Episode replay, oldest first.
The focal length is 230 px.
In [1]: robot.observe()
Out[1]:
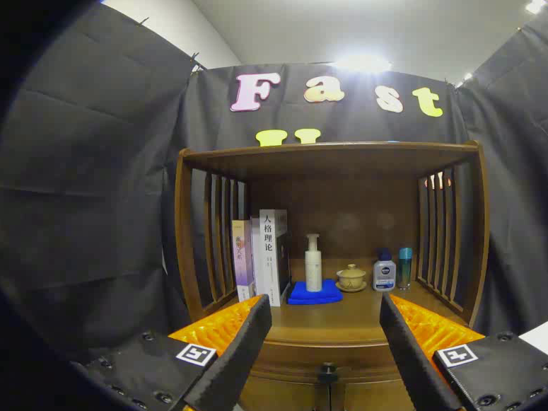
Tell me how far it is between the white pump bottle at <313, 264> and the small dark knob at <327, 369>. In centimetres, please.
About 31.2 centimeters.

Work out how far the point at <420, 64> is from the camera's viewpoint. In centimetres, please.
About 124.4 centimeters.

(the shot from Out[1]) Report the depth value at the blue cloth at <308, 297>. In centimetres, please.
About 50.7 centimeters.

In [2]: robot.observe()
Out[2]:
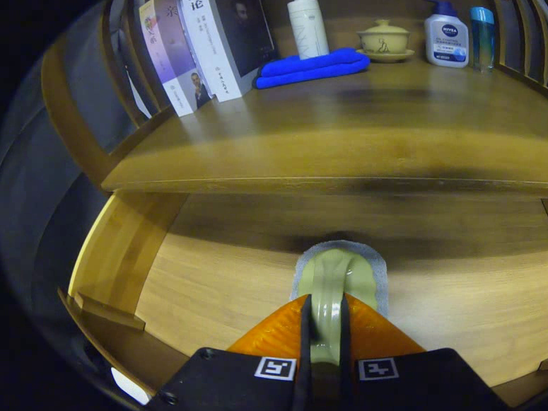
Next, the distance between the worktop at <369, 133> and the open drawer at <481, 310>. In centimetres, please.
About 18.0 centimeters.

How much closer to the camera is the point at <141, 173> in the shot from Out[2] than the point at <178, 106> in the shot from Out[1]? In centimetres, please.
89.5 centimeters.

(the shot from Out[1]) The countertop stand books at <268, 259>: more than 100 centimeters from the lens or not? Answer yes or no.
No.

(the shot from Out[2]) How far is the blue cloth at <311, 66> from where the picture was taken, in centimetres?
About 21.5 centimeters.

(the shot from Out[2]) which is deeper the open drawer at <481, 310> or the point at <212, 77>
The point at <212, 77>.

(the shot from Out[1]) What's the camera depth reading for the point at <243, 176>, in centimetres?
About 63.0 centimeters.

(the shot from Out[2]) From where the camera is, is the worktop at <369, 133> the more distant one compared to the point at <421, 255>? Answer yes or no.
No.

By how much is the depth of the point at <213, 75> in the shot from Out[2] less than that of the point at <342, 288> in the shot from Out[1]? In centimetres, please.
33.1 centimeters.

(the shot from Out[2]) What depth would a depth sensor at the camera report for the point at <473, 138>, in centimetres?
About 9.1 centimeters.

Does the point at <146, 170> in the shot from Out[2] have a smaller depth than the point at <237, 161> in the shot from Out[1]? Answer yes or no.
Yes.

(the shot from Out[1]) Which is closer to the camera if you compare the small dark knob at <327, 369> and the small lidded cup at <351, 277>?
The small dark knob.

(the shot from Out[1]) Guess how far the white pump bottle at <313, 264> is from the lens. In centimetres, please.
About 57.2 centimeters.

